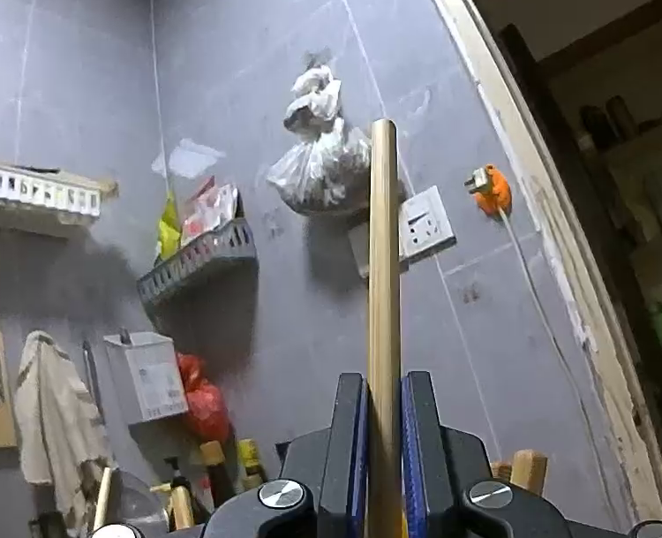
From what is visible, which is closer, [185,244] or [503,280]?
[503,280]

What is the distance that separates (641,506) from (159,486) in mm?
792

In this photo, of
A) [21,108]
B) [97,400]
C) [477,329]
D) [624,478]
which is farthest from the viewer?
[21,108]

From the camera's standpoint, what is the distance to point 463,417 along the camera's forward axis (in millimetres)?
757

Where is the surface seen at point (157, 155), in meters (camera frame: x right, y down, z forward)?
(-0.429, -0.273, 1.268)

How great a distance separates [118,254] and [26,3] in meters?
0.691

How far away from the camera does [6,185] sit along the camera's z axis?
0.787 m

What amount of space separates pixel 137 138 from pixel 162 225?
1.027 ft

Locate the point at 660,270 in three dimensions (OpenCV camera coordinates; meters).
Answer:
(1.196, 0.016, 1.719)

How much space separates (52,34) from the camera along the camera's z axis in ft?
3.664

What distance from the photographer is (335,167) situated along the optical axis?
2.712 feet

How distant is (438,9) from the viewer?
0.845 metres

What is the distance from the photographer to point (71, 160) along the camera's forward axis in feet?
3.477

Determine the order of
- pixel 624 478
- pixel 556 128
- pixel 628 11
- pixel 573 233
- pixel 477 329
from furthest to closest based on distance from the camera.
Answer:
pixel 628 11, pixel 556 128, pixel 477 329, pixel 573 233, pixel 624 478

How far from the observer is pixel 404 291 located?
835mm

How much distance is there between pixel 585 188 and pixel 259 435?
1122 millimetres

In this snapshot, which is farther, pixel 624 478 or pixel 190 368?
pixel 190 368

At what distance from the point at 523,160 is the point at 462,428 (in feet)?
1.319

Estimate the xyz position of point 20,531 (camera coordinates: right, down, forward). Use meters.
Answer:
(-0.498, 0.415, 0.684)

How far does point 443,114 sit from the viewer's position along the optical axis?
0.822 meters

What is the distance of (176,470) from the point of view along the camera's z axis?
0.854 metres

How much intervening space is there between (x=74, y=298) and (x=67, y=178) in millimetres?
224

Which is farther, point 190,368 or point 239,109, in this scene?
point 239,109
